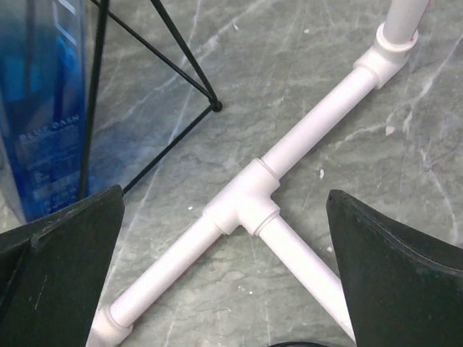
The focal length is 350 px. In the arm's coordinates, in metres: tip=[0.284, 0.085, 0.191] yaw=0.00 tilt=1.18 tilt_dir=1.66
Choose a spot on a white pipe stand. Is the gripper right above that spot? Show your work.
White pipe stand: at (243, 207)
Spot straight below the gripper: (270, 226)
Gap right in the picture ≈ -0.022 m
Gap up in the picture ≈ 0.016 m
Picture right, in the arm's axes = (cos(yaw), sin(yaw)) = (cos(0.00), sin(0.00)) = (1.000, 0.000)
Picture up, in the arm's axes = (-sin(yaw), cos(yaw)) = (0.000, 1.000)
Move = gap right × picture right + gap up × picture up = -0.022 × (1.000, 0.000) + 0.016 × (0.000, 1.000) = (-0.022, 0.016) m
Target = tip + move = (0.284, 0.085) + (-0.022, 0.016) = (0.262, 0.101) m
Distance to move = √((-0.022)² + 0.016²) = 0.027 m
Lined up (within 0.02 m)? 0.027 ≥ 0.02, so no
